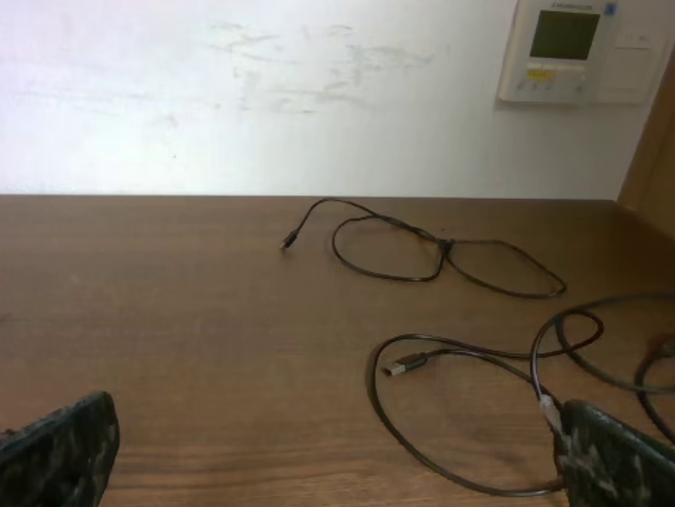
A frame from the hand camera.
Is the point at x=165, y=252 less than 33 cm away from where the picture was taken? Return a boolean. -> false
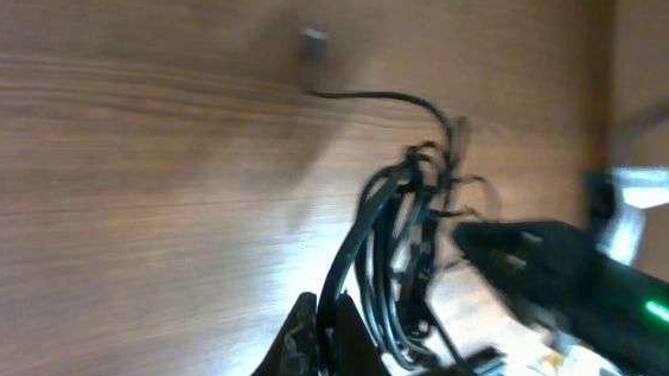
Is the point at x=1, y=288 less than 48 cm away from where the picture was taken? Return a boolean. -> true
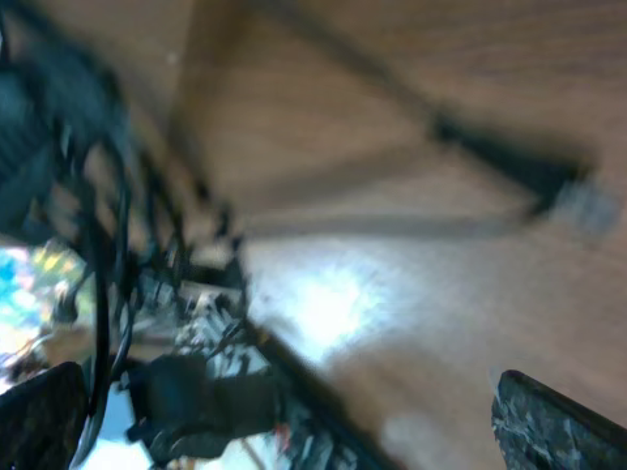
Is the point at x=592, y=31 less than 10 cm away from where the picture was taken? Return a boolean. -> false
